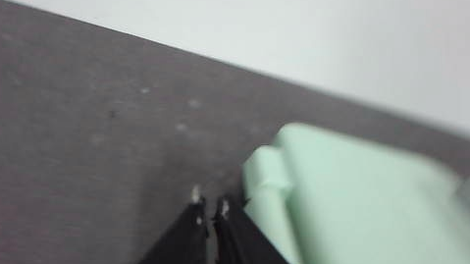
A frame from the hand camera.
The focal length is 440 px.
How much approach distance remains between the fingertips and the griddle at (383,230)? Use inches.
4.7 in forward.
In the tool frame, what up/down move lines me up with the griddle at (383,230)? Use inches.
3.7 in down.
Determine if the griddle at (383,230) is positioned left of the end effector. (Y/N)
N
